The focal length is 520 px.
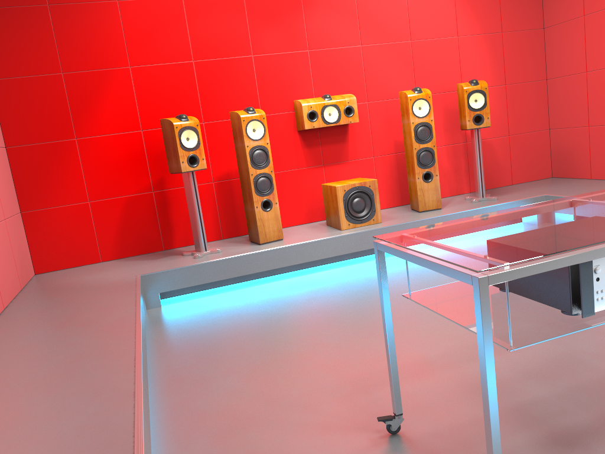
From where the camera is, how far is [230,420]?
6.64 feet

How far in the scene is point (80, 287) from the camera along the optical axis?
3.50m

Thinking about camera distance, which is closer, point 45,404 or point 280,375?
point 45,404

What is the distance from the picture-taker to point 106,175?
4.19 m

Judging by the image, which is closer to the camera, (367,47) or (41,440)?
(41,440)

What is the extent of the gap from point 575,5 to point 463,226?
4300mm

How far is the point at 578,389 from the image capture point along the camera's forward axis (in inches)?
74.9

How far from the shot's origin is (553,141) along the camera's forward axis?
5383 mm

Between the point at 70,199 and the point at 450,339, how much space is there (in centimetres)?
312

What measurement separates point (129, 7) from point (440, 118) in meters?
2.91

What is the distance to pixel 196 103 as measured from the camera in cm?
433

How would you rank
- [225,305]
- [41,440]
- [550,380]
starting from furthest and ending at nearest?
[225,305] > [550,380] > [41,440]

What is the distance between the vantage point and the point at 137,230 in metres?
4.32

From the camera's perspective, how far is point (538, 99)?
5323 mm

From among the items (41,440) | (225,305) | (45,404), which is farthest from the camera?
(225,305)

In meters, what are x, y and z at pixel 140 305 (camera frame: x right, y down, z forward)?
(-0.88, 0.43, 2.85)

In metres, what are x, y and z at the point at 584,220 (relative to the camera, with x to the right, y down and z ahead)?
(0.80, -0.02, 1.49)

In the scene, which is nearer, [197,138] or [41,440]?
[41,440]

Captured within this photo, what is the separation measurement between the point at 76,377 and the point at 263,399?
28.8 inches

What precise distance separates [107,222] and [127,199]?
0.79 feet

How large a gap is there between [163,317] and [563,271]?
266 centimetres

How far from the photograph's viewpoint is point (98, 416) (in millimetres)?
1671

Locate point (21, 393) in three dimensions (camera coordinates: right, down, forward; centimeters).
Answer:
(-103, 61, 193)
